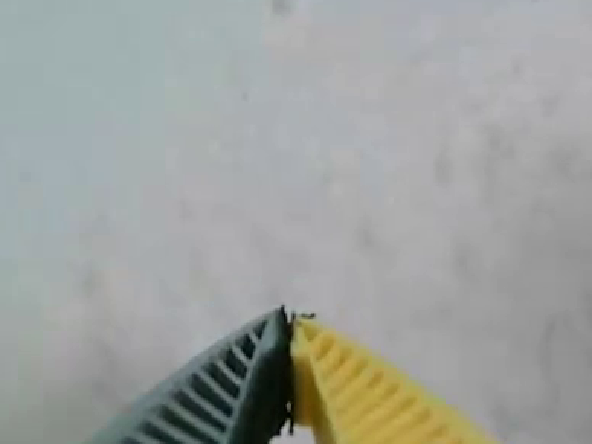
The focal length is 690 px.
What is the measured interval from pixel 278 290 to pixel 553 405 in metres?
0.079

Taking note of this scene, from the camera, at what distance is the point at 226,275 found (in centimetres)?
20.3

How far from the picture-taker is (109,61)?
0.250 metres

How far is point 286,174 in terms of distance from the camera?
21.8 centimetres

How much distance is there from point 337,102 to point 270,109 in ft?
0.075

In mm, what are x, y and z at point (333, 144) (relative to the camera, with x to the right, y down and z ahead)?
(12, -25, 221)

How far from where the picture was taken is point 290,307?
19.6cm

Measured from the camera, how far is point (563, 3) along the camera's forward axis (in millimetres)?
238

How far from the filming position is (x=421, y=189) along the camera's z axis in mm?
209

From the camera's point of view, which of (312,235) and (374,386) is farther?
(312,235)

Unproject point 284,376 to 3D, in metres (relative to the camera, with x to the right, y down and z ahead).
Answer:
(-0.002, 0.026, 0.119)

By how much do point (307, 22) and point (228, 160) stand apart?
0.210 ft

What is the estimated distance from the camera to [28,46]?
0.259m

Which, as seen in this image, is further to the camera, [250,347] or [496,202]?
[496,202]

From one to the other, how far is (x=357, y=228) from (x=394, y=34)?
0.257ft

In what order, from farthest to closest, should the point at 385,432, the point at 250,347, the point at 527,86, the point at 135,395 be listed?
the point at 527,86, the point at 135,395, the point at 250,347, the point at 385,432

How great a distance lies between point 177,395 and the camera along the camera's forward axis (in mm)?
102

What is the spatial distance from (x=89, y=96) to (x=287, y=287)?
10.3 cm

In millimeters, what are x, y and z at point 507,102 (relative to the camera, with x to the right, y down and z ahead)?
(69, -39, 220)

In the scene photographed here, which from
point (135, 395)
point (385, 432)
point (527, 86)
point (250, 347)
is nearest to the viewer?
point (385, 432)

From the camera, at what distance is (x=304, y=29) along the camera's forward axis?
0.246m

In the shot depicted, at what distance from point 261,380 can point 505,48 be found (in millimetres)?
167

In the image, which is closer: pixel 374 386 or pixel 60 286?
pixel 374 386
